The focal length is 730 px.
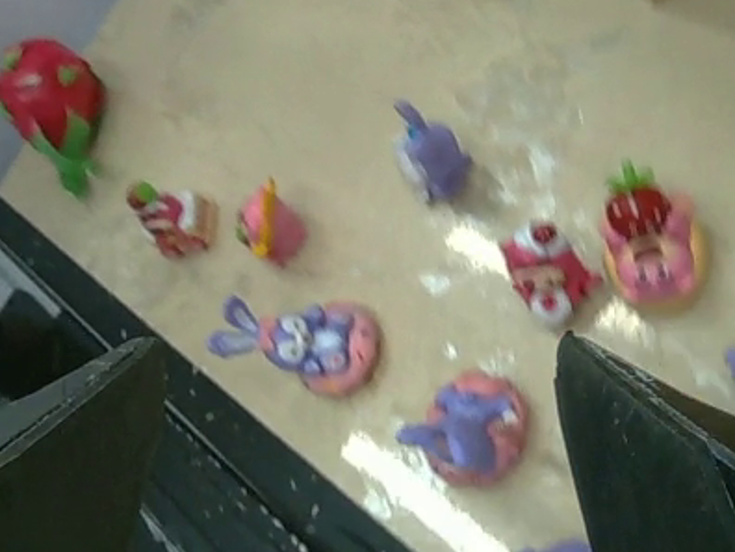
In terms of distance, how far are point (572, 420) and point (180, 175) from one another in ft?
1.811

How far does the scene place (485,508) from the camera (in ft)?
1.330

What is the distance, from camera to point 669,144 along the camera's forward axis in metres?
0.418

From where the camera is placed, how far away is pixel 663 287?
363mm

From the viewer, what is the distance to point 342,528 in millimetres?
446

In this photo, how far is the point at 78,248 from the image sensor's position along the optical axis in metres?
0.677

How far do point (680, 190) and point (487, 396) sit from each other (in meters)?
0.158

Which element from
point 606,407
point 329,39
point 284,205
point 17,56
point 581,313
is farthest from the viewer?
point 17,56

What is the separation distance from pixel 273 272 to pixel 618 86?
0.269m

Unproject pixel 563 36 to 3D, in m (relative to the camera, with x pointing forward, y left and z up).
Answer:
(0.480, -0.130, 0.159)

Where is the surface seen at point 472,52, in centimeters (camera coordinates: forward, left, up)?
(51.4, -7.5, 15.8)

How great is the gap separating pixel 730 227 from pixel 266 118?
36.8 centimetres

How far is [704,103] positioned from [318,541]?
0.347 m

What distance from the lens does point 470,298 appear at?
452 mm

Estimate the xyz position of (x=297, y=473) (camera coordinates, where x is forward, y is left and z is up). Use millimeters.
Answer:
(477, 45, -127)

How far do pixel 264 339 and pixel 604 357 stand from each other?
0.348 meters

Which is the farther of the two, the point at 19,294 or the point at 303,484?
the point at 19,294

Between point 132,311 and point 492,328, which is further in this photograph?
point 132,311

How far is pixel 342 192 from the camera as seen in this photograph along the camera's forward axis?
0.534 metres

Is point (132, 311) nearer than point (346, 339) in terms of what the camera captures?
No

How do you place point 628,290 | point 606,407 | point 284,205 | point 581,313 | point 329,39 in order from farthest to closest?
point 329,39
point 284,205
point 581,313
point 628,290
point 606,407

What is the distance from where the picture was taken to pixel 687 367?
37.5cm

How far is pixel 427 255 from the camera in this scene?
0.479 m
